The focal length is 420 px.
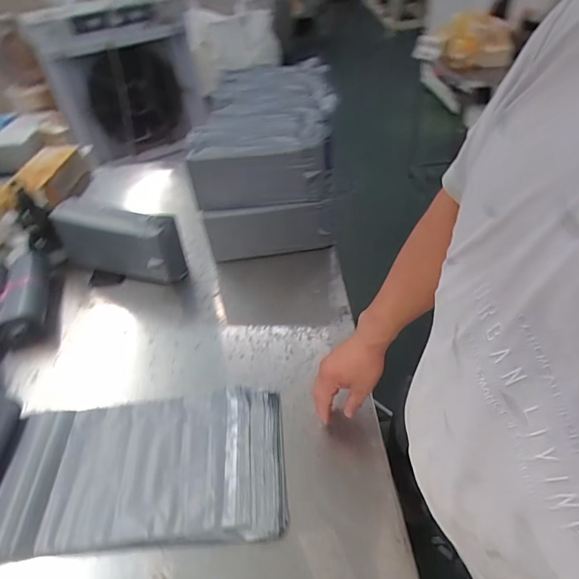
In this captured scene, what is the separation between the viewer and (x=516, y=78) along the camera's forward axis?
29.5cm

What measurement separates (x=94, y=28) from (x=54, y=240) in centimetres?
157.1

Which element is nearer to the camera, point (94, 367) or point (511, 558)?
point (511, 558)

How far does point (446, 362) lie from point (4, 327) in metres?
0.917

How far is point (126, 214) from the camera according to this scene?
1.024m

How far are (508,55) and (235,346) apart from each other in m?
2.452

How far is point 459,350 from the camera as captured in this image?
322mm

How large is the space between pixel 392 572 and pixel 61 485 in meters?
0.503

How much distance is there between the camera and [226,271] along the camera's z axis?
1.077 meters

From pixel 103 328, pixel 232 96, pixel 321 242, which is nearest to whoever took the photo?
pixel 103 328

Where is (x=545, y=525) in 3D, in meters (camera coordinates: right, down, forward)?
(0.160, 0.148, 0.266)

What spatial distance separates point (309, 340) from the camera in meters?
0.844

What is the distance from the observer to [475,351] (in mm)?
301

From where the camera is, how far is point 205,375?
0.791 m

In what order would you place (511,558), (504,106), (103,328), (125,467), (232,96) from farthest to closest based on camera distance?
1. (232,96)
2. (103,328)
3. (125,467)
4. (511,558)
5. (504,106)

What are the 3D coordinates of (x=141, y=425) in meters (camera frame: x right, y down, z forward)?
(-0.253, 0.232, 0.726)

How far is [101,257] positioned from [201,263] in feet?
0.868

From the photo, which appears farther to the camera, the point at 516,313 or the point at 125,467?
the point at 125,467

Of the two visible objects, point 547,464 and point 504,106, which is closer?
point 547,464

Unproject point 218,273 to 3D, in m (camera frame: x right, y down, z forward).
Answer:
(-0.178, -0.040, 1.070)

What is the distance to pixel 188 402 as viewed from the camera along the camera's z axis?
2.466 ft

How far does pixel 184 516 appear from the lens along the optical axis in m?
0.603

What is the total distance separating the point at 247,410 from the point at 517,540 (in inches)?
18.51
